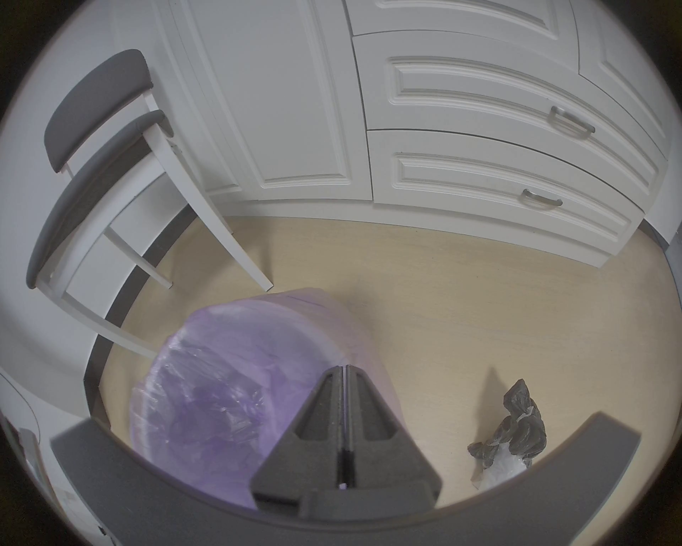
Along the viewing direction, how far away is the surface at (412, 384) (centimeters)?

28.3 centimeters.

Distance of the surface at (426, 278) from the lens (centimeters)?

39.7 centimeters.

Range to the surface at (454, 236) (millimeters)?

446 millimeters.

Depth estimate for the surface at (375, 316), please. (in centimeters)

37.1 centimeters.

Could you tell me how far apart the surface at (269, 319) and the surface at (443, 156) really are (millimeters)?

407 millimeters.

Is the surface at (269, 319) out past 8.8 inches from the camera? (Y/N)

N.

